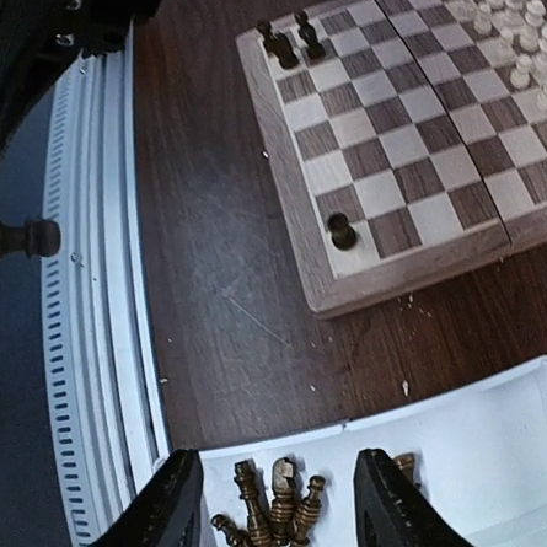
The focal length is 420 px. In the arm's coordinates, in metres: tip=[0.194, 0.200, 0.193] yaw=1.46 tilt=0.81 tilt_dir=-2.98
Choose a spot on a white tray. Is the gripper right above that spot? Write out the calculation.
White tray: pixel (495, 441)
Going straight down, the gripper lands at: (348, 429)
Offset right in the image ~ 0.096 m
Offset up in the image ~ -0.022 m
Image right, in the arm's axes = (cos(yaw), sin(yaw)) = (cos(1.46), sin(1.46)) = (0.111, 0.994)
Image up, in the arm's axes = (-sin(yaw), cos(yaw)) = (-0.994, 0.111)
Move = offset right * image right + offset up * image up = 0.096 * (0.111, 0.994) + (-0.022) * (-0.994, 0.111) = (0.033, 0.093) m
Goal = tip + move = (0.194, 0.200) + (0.033, 0.093) = (0.227, 0.293) m
Distance to move = sqrt(0.033**2 + 0.093**2) = 0.099 m
Lined up (within 0.02 m)? 0.099 >= 0.02, so no
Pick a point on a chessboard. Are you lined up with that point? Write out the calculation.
Chessboard: pixel (406, 134)
Going straight down, the gripper lands at: (348, 429)
Offset right in the image ~ 0.058 m
Offset up in the image ~ 0.200 m
Image right, in the arm's axes = (cos(yaw), sin(yaw)) = (cos(1.46), sin(1.46)) = (0.111, 0.994)
Image up, in the arm's axes = (-sin(yaw), cos(yaw)) = (-0.994, 0.111)
Move = offset right * image right + offset up * image up = 0.058 * (0.111, 0.994) + 0.200 * (-0.994, 0.111) = (-0.192, 0.080) m
Goal = tip + move = (0.194, 0.200) + (-0.192, 0.080) = (0.002, 0.280) m
Distance to move = sqrt((-0.192)**2 + 0.080**2) = 0.208 m
Lined up (within 0.02 m)? 0.208 >= 0.02, so no
